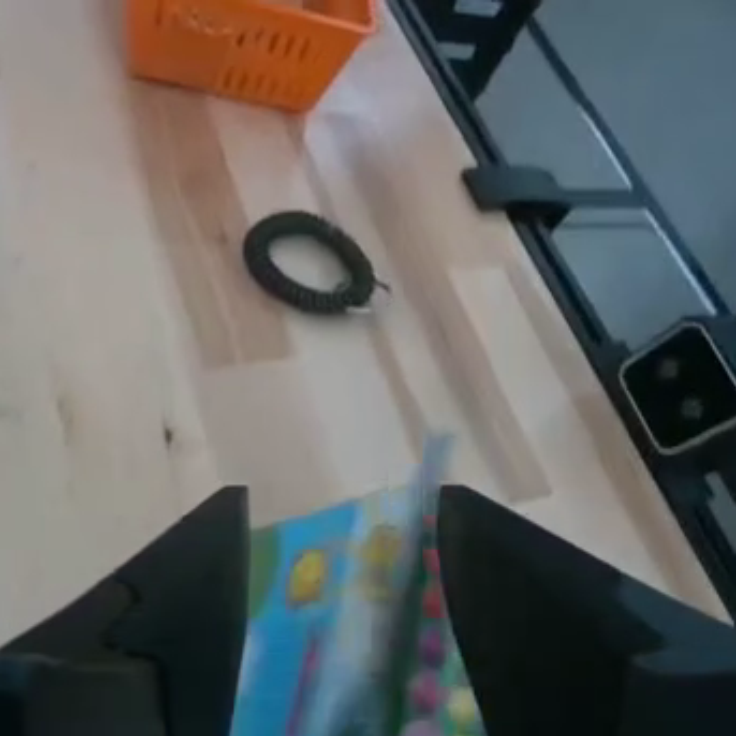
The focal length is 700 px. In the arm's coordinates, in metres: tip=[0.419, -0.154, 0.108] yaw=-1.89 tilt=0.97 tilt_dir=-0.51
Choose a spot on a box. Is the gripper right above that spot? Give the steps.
Box: at (361, 631)
Spot straight below the gripper: (308, 568)
Gap right in the picture ~ 0.005 m
Gap up in the picture ~ -0.015 m
Picture right, in the arm's axes = (cos(yaw), sin(yaw)) = (cos(-1.89), sin(-1.89)) = (-0.314, -0.949)
Picture up, in the arm's axes = (-sin(yaw), cos(yaw)) = (0.949, -0.314)
Move = gap right * picture right + gap up * picture up = 0.005 * (-0.314, -0.949) + (-0.015) * (0.949, -0.314) = (-0.016, 0.000) m
New position = tip + move = (0.419, -0.154) + (-0.016, 0.000) = (0.403, -0.154) m
Distance to move = sqrt((-0.016)**2 + 0.000**2) = 0.016 m
Lined up (within 0.02 m)? 0.016 < 0.02, so yes
